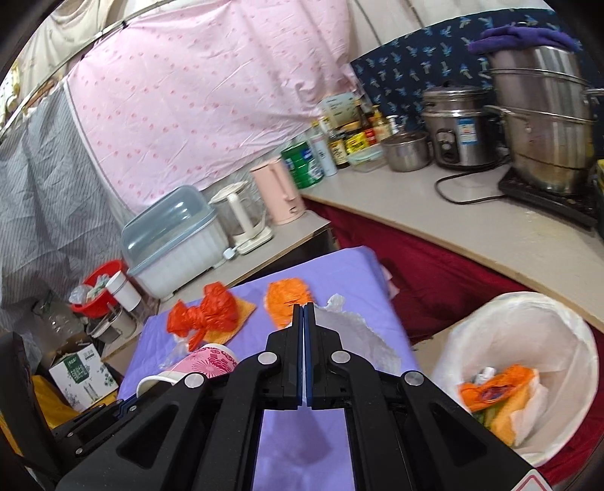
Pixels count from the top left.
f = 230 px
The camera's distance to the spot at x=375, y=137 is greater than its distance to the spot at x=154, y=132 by 26.8 centimeters.
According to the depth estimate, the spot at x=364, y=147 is 95.1 centimeters from the camera.
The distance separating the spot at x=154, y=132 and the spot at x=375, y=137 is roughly 96.1 centimeters.
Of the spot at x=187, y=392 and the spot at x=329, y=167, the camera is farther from the spot at x=329, y=167.
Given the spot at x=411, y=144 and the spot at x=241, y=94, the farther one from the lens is the spot at x=241, y=94.
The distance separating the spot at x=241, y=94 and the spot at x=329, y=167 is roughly 50.7 centimeters.
